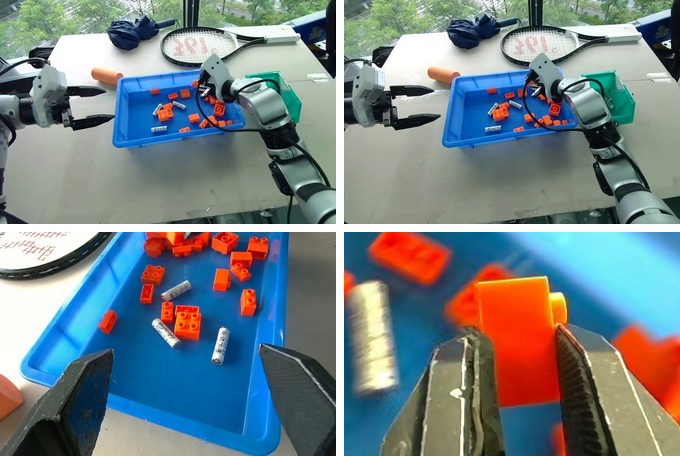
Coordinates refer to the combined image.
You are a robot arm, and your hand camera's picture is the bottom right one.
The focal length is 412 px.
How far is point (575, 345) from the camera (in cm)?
8.3
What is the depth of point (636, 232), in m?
0.159
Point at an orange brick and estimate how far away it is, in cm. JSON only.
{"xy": [517, 332], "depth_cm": 9.9}
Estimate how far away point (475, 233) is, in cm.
20.5
